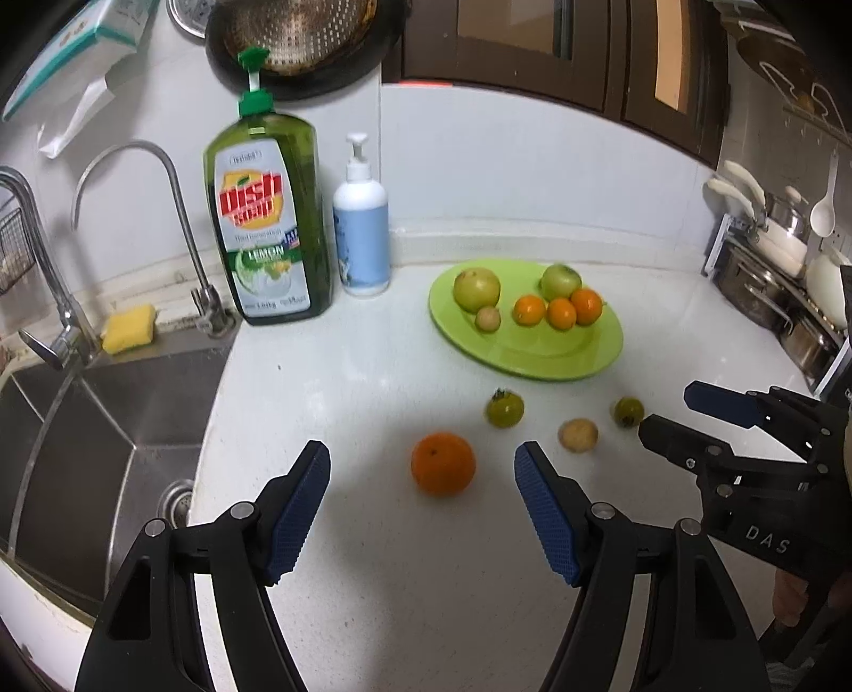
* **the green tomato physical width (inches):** 1.1
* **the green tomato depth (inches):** 9.1
